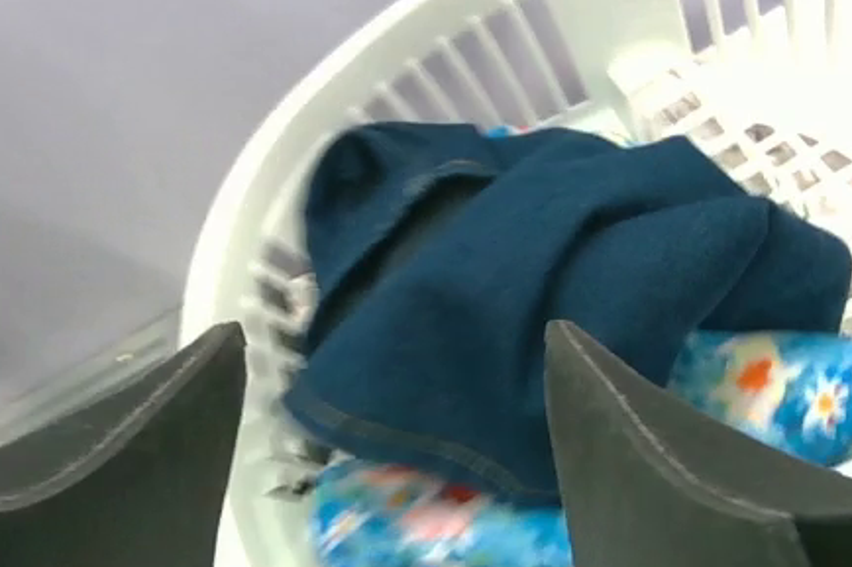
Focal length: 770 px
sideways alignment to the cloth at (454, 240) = 0.018 m right.
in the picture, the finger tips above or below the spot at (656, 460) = Above.
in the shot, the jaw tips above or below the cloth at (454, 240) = Below.
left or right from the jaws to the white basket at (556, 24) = Right.
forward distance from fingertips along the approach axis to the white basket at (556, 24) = 0.311 m.
